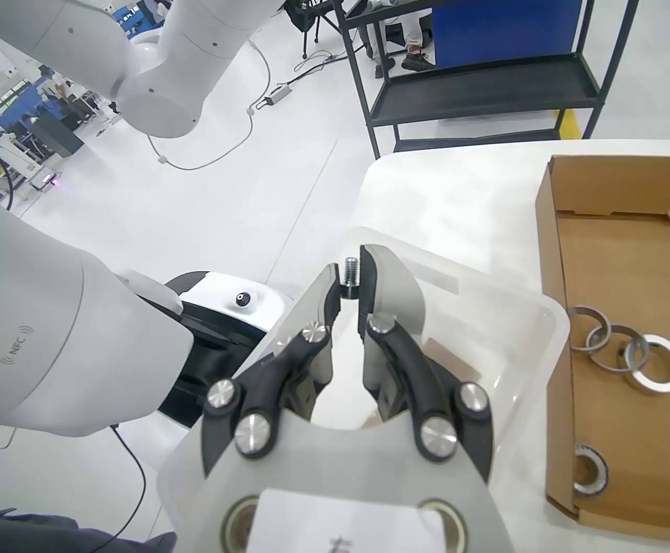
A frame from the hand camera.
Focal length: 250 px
Q1. What's the as-the-crow-flies distance from the spot at pixel (145, 409) to the cardboard box located at (560, 412)? A rough figure will do.
A1. 51 cm

Q2. What's the as-the-crow-flies distance from the spot at pixel (405, 364) to the spot at pixel (242, 174)? A rough figure will do.
A2. 220 cm

Q3. What's the as-the-crow-flies distance from the spot at pixel (112, 159) to the spot at pixel (596, 335)? A rough figure will do.
A3. 425 cm

